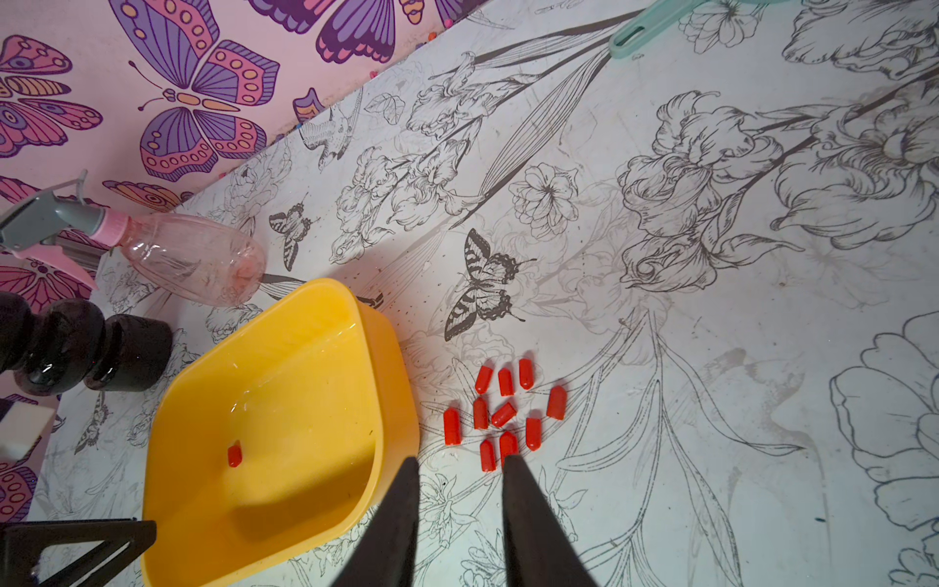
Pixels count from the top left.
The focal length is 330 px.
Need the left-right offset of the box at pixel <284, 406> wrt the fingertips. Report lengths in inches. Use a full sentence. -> The horizontal offset in the image from the tool tip to the box at pixel <284, 406> is 6.9 inches to the left.
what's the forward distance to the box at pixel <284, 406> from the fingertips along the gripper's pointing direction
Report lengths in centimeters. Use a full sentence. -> Only counting the approach direction, the box at pixel <284, 406> is forward of the fingertip plane by 17.5 centimeters.
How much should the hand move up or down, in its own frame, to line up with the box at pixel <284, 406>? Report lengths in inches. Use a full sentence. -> The up/down offset of the box at pixel <284, 406> from the tool axis, in the gripper's own frame, is 6.0 inches down.
